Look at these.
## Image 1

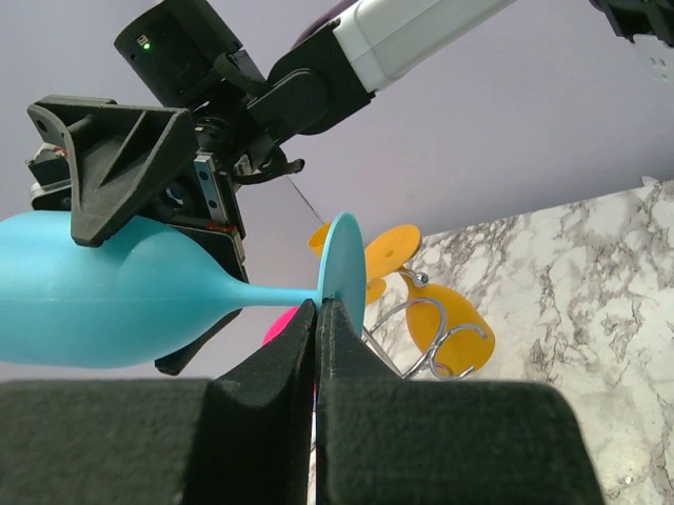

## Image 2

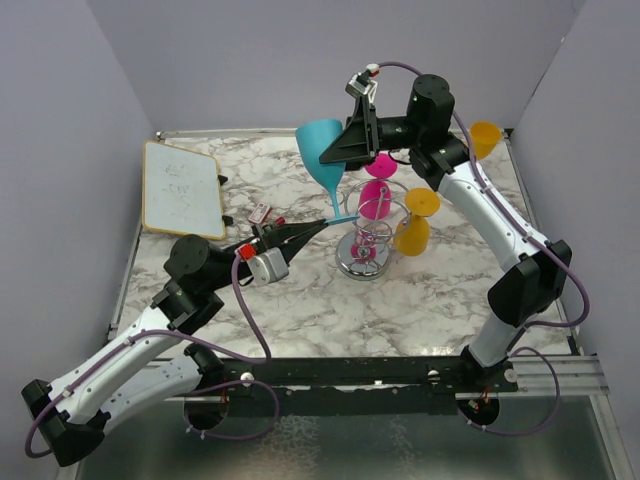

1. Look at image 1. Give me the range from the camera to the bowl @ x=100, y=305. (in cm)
16.9 cm
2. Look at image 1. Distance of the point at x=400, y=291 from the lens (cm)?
80.5 cm
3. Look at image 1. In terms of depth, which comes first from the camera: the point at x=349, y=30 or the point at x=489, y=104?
the point at x=349, y=30
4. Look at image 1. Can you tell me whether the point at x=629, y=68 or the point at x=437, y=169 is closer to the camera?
the point at x=629, y=68
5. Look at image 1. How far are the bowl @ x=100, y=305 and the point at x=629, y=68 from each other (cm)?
73.1 cm
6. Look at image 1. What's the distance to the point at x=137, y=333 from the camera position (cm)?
17.6 cm
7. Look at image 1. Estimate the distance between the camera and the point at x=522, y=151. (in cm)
74.2 cm
